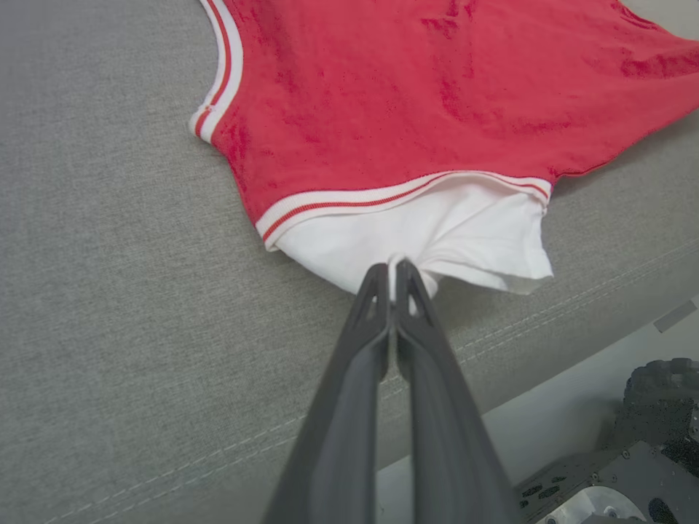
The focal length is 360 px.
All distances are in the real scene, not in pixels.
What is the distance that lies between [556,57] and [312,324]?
287 mm

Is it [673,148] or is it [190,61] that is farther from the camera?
[673,148]

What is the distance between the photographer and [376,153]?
0.208m

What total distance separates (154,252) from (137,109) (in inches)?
3.66

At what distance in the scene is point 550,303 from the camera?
0.203 metres

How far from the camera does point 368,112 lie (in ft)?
0.721

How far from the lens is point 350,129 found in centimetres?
21.3

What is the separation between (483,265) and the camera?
14.8 cm

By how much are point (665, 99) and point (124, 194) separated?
37.0cm

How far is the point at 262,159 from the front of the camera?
0.192 meters

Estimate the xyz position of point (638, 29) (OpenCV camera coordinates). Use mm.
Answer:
(274, -221, 297)

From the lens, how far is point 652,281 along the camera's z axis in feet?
0.743

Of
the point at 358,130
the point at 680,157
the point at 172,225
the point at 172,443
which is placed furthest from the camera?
the point at 680,157

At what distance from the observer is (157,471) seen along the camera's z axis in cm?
15.3

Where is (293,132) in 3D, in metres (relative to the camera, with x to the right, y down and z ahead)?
(-0.032, -0.075, 0.206)

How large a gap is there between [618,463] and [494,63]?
0.417 meters

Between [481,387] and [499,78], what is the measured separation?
217mm

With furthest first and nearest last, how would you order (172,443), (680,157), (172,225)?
(680,157), (172,225), (172,443)

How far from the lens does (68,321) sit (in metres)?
0.162

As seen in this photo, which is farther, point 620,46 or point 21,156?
point 620,46

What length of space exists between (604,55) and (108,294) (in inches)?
15.40

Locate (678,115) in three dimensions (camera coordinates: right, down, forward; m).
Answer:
(0.246, -0.110, 0.235)

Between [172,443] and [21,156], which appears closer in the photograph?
[172,443]
